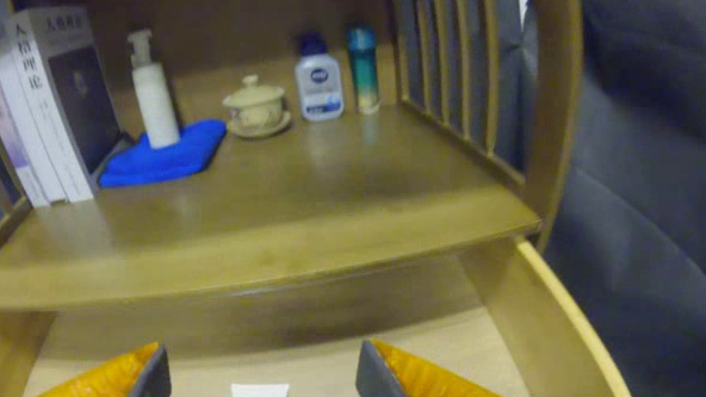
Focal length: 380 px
Between the point at (x=582, y=106) and the open drawer @ (x=545, y=326), the nearer to the camera turns out to be the open drawer @ (x=545, y=326).
Along the camera's viewing axis, the point at (x=87, y=268) is 0.26 metres out.
The estimated distance from the open drawer @ (x=545, y=326) to the point at (x=47, y=378) is 0.46 metres.
From where the picture was taken, the point at (x=5, y=149) is about 0.31 metres away.
For the point at (x=47, y=378) versus the point at (x=366, y=59), the deeper object is the point at (x=366, y=59).
A straight line from the point at (x=582, y=106) to the point at (x=5, y=149) would be 1.04 metres long.
The distance between the lens and the point at (x=273, y=386) is 0.29 metres.
